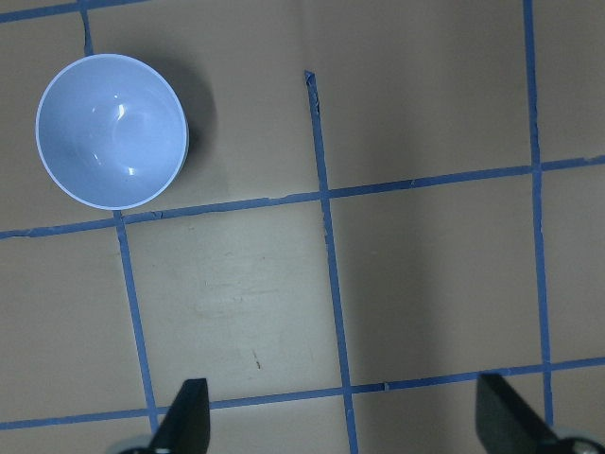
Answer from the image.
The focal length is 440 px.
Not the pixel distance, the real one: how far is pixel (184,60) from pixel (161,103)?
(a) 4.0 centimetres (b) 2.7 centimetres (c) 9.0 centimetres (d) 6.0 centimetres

(d) 6.0 centimetres

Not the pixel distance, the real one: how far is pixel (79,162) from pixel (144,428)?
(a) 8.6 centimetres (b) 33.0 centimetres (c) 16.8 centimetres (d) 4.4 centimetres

(b) 33.0 centimetres

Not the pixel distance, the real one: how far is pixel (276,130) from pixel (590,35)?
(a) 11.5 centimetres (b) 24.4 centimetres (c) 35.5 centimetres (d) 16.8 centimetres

(c) 35.5 centimetres

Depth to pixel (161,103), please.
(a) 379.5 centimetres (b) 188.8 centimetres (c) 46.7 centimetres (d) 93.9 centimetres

(c) 46.7 centimetres

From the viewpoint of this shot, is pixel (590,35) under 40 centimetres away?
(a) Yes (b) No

(b) No

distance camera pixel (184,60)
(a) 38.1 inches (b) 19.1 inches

(b) 19.1 inches

